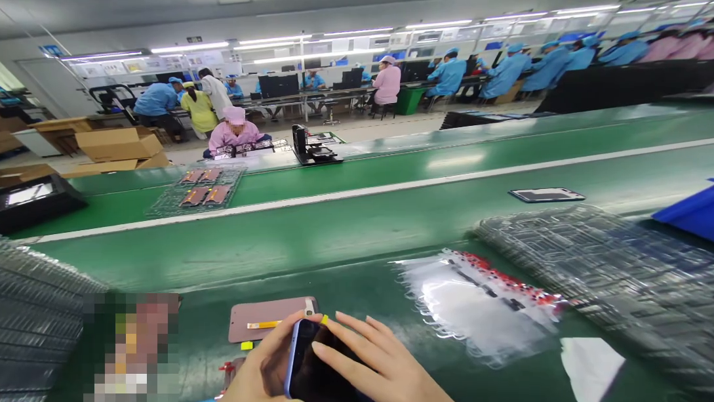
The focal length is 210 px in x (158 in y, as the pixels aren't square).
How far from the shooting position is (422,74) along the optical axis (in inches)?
170.53

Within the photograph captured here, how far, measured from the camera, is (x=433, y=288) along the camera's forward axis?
1.512ft

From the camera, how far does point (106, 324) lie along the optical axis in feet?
0.746

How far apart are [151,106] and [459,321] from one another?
4.459m

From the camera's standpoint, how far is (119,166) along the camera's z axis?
124.4 centimetres

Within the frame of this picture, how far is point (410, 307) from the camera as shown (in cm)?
42.8

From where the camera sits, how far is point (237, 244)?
1.611ft

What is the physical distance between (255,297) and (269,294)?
0.029 m

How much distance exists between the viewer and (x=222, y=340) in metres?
0.293

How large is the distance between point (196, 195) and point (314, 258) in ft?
1.874

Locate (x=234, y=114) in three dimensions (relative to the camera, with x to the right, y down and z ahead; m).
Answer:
(-0.910, -0.883, 1.379)

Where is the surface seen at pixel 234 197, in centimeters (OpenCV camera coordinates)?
(-45.3, -1.8, 67.8)

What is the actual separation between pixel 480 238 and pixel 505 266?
86 millimetres

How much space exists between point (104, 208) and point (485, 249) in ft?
4.210

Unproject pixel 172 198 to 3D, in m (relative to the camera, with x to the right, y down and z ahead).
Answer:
(-0.701, -0.015, 0.622)

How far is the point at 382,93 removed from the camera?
3914 millimetres

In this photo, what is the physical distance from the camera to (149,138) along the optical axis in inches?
55.37

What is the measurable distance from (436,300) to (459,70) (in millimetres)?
4992
